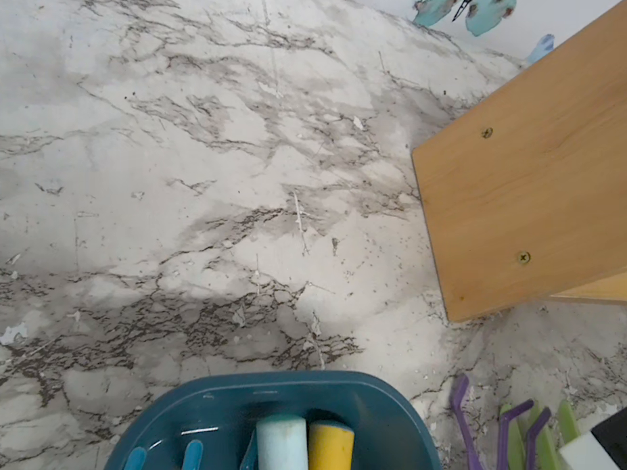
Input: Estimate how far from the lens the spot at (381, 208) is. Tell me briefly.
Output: Approximately 0.379 m.
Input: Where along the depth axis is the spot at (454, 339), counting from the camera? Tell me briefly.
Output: 0.365 m.
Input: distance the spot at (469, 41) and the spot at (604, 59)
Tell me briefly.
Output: roughly 0.299 m
